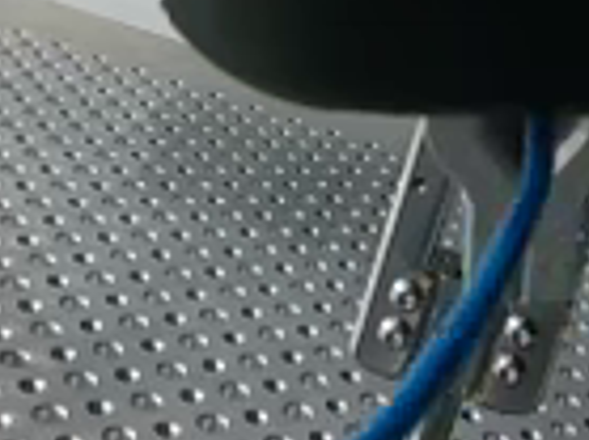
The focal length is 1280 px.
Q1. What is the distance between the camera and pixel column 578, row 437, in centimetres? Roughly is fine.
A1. Around 41 cm

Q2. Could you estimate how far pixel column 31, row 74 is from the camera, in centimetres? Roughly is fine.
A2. Around 60 cm

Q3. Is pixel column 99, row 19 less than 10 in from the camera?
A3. No

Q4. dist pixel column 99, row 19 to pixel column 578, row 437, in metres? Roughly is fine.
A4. Around 0.39 m

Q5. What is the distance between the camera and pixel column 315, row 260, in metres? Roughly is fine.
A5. Around 0.49 m

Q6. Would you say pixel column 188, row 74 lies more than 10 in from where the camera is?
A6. Yes

